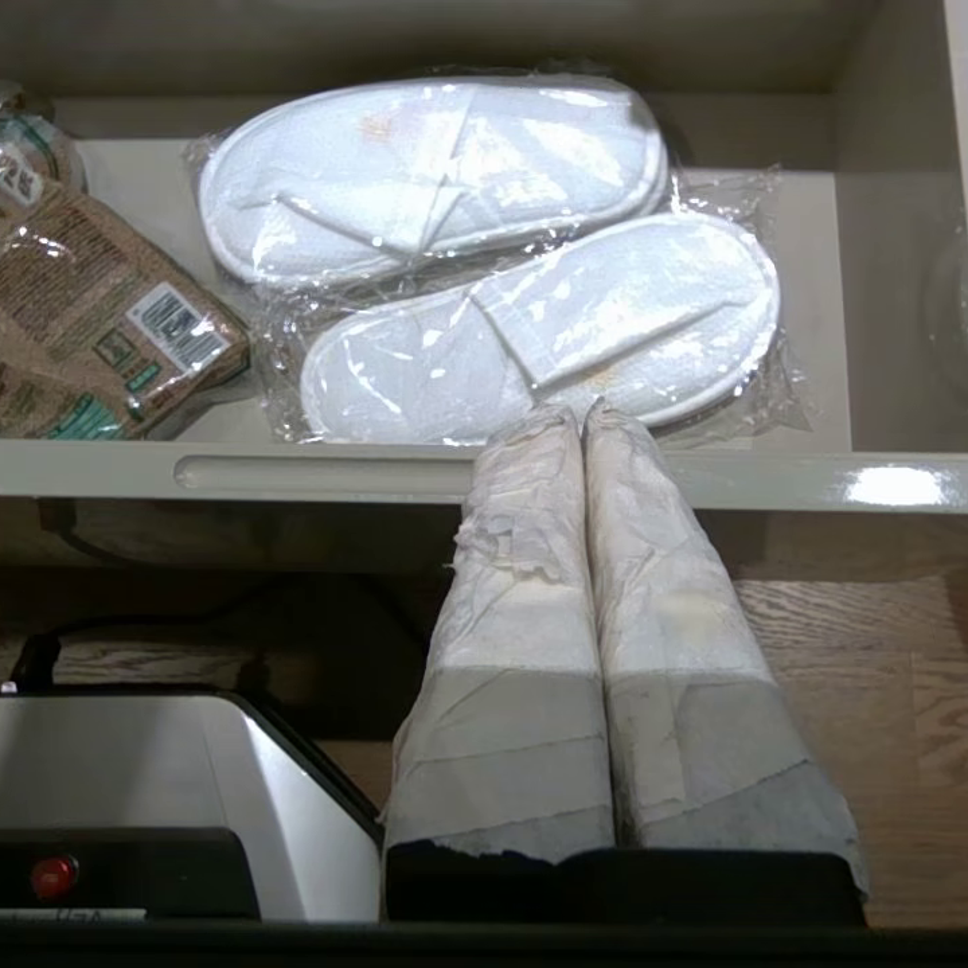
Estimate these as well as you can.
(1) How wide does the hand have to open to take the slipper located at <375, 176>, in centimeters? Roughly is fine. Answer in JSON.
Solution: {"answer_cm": 11}
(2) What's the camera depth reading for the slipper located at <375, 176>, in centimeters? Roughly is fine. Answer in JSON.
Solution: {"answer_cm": 51}
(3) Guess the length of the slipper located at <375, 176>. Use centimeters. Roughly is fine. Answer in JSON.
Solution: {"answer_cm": 28}
